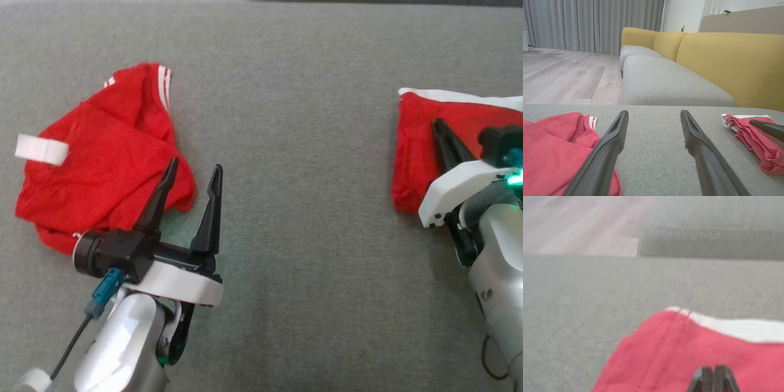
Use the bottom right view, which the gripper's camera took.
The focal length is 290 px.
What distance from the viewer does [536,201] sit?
182.1 centimetres

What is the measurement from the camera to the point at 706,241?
0.42 m

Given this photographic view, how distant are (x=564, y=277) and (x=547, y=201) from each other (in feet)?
5.36

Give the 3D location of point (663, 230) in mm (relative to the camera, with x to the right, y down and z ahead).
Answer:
(16, -90, 451)

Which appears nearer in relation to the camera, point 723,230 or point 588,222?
point 723,230

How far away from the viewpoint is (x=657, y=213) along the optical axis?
476 millimetres

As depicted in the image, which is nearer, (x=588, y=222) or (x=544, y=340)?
(x=544, y=340)

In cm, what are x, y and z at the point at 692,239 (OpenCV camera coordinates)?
(5.6, -7.5, 42.7)

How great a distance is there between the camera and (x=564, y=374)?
175mm

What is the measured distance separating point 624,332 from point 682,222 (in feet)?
0.92

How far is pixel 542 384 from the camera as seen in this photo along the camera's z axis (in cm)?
17.1

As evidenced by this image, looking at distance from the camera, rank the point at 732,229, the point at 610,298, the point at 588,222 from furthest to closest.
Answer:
the point at 588,222
the point at 732,229
the point at 610,298

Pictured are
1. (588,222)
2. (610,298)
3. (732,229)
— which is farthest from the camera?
(588,222)

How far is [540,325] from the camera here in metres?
0.22

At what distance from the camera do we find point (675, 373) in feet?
0.40

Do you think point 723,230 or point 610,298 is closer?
point 610,298

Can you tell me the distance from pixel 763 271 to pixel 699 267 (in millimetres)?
54

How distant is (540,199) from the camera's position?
71.90 inches

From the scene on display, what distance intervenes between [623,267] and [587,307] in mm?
63

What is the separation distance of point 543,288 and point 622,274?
6.6cm

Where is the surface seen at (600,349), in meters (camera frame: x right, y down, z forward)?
(-0.032, 0.034, 0.186)

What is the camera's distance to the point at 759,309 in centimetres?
19.0

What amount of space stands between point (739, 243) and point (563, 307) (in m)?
0.26
